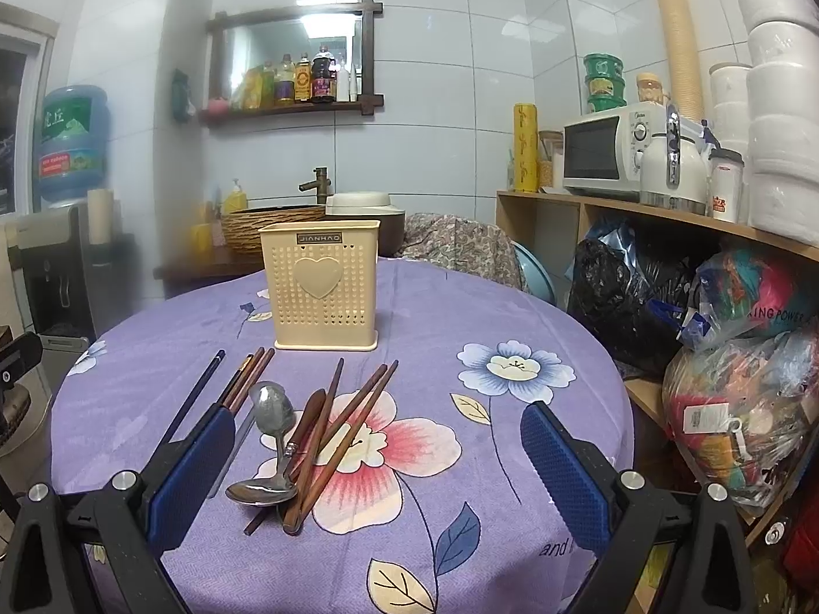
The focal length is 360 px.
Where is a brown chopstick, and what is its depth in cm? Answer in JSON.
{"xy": [323, 480], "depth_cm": 23.2}
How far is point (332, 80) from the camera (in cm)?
115.8
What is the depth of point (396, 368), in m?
0.394
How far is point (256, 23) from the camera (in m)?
1.129
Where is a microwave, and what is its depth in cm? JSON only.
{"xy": [605, 143], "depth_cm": 77.7}
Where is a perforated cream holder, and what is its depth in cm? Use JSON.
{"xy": [319, 266], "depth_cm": 40.2}
